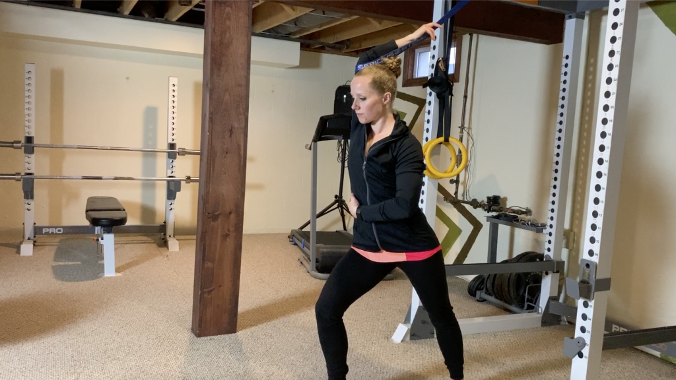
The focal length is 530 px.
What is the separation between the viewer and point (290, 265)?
14.8ft

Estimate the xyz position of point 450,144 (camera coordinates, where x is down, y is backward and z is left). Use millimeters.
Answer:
(-231, -2689, -575)

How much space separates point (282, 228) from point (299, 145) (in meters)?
0.98

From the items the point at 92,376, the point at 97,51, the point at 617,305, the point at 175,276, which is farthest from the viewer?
the point at 97,51

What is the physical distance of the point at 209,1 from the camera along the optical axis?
2.61 meters

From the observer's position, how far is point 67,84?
499 centimetres

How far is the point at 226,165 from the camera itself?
8.93 feet

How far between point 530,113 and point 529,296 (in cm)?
129

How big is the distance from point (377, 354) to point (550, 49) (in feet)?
7.81

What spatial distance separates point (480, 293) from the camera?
3711 millimetres

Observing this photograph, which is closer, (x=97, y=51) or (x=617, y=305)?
(x=617, y=305)

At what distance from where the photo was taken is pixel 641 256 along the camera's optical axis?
2969 mm

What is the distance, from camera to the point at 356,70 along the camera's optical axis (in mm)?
2070

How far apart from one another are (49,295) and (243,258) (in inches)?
64.8

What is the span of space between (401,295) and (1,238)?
3778mm

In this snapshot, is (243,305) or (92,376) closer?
(92,376)

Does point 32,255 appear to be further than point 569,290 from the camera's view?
Yes

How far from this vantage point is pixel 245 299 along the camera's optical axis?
3.50 metres

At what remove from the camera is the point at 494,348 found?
2854mm

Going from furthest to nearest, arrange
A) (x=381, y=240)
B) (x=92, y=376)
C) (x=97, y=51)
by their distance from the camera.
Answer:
(x=97, y=51), (x=92, y=376), (x=381, y=240)

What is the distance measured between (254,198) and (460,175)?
249 centimetres

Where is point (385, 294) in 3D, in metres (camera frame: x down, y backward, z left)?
(0.76, -3.81, -0.35)

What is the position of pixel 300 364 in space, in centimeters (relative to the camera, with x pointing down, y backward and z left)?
(83, -251, 18)
